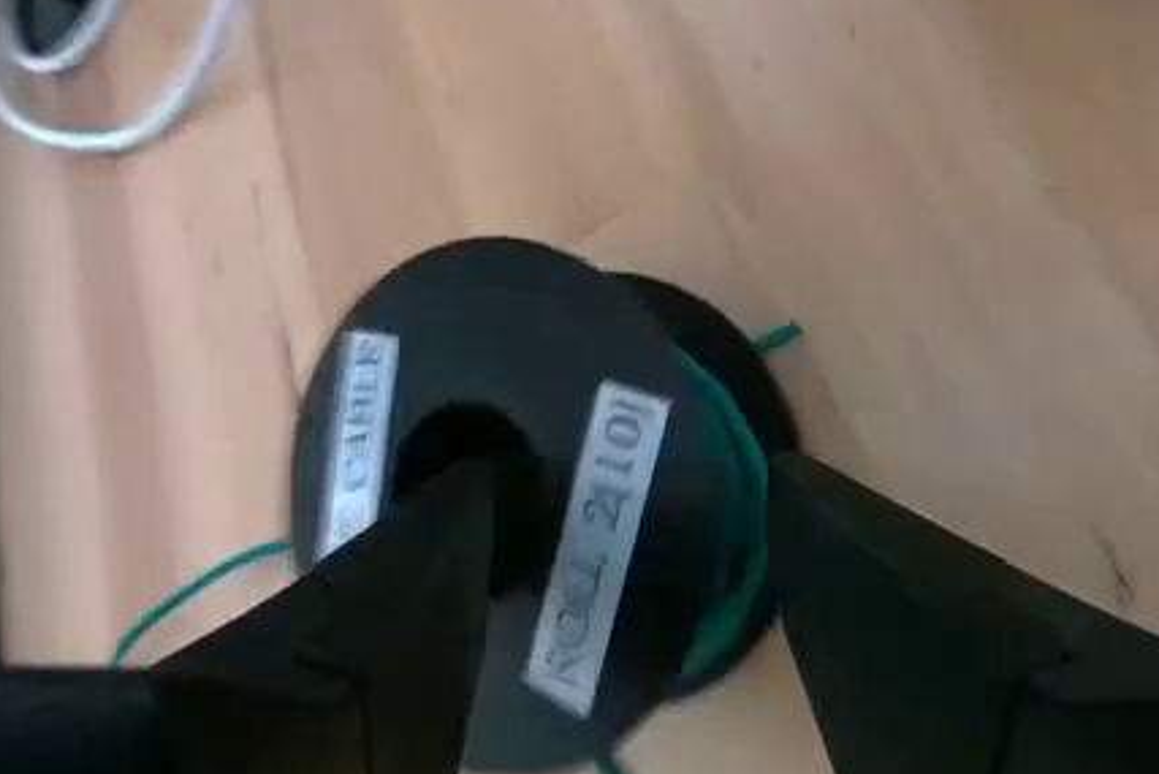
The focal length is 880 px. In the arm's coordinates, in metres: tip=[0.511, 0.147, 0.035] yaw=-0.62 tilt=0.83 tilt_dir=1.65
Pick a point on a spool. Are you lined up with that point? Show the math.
Spool: pixel (525, 359)
Going straight down, the gripper lands at: (639, 498)
Error right in the image ≈ -0.009 m
Error up in the image ≈ 0.017 m
Image right, in the arm's axes = (cos(yaw), sin(yaw)) = (cos(-0.62), sin(-0.62)) = (0.814, -0.581)
Image up, in the arm's axes = (-sin(yaw), cos(yaw)) = (0.581, 0.814)
Move = error right * image right + error up * image up = -0.009 * (0.814, -0.581) + 0.017 * (0.581, 0.814) = (0.003, 0.019) m
Target = tip + move = (0.511, 0.147) + (0.003, 0.019) = (0.514, 0.166) m
Distance to move = sqrt(0.003^2 + 0.019^2) = 0.019 m
Lined up (within 0.02 m)? 0.019 < 0.02, so yes
